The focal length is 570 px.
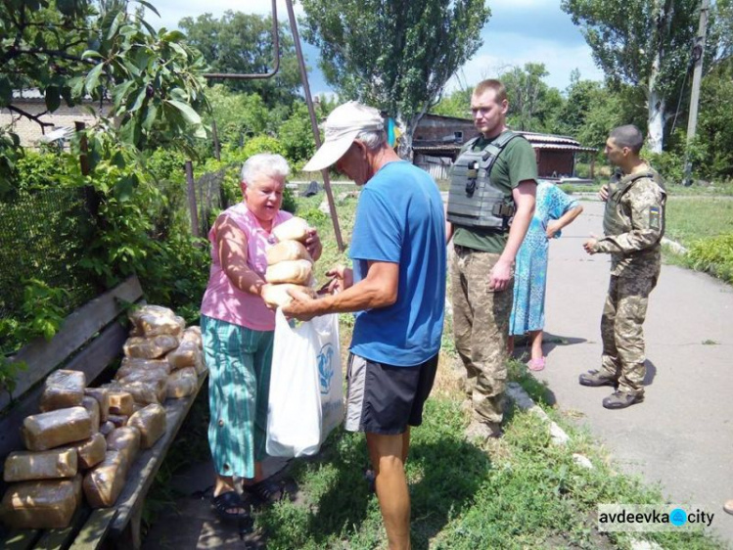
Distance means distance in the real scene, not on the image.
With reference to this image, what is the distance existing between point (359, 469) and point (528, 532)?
105 centimetres

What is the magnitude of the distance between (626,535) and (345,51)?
3896cm

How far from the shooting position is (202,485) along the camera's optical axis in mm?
3558

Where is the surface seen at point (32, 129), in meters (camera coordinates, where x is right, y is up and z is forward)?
(-15.39, 6.70, 26.17)

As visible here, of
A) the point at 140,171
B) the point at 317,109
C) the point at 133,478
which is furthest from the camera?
the point at 317,109

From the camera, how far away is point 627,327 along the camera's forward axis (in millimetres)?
4037

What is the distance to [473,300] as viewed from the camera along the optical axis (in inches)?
141

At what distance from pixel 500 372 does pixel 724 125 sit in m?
34.7

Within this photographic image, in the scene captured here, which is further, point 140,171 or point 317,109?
point 317,109

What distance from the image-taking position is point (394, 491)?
7.98ft

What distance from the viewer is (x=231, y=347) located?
9.83 ft

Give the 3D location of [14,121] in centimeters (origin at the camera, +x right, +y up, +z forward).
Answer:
(-169, 74, 273)

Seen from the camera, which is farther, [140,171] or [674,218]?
[674,218]

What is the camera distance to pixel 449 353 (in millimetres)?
5128

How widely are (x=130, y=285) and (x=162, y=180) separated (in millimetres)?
3189

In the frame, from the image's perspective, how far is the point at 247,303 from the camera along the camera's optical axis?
2987 millimetres

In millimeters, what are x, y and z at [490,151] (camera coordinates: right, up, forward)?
(770, 767, 3511)

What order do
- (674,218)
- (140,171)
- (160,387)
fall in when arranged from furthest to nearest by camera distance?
(674,218) → (140,171) → (160,387)

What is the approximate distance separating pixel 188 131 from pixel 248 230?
3.03 ft

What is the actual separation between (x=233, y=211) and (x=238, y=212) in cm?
3

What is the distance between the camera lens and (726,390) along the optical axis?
4466 mm

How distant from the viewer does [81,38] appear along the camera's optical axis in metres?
2.35

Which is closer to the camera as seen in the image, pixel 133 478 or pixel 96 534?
pixel 96 534
